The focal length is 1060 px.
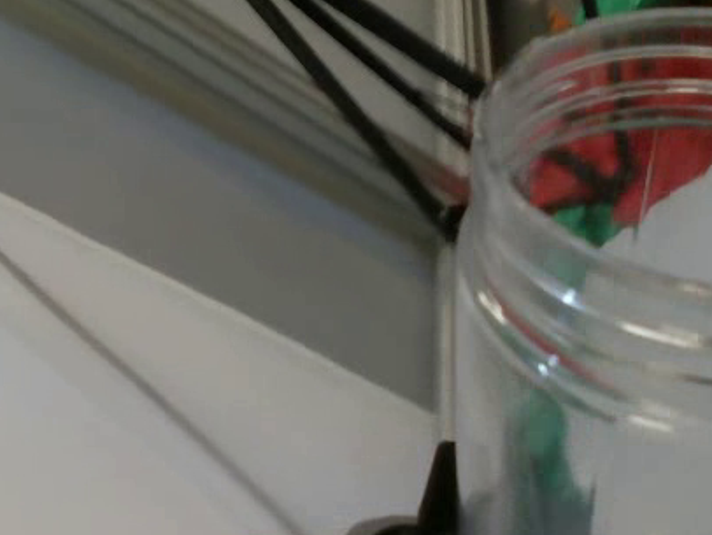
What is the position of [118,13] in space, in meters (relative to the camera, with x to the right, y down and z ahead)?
(-0.235, -0.253, 1.090)

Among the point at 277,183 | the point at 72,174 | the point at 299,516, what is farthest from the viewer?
the point at 277,183

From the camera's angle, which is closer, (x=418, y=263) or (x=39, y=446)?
(x=39, y=446)

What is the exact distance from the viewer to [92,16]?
1.09 metres

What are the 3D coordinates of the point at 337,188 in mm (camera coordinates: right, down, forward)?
(-20, -88, 1183)

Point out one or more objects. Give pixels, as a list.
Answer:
- jar [697,360]

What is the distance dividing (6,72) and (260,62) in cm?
25.8

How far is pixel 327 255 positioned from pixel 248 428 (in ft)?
0.92

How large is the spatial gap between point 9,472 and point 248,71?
1.783ft

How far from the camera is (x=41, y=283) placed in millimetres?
856

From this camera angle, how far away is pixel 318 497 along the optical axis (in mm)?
883

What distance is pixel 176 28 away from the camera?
1.10 metres

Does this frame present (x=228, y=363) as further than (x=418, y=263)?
No

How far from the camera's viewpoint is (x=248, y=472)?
0.85 metres

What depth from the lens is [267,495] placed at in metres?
0.85

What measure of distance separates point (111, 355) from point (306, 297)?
0.25 m

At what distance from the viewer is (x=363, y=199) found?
47.23 inches

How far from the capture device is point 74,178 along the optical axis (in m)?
0.97
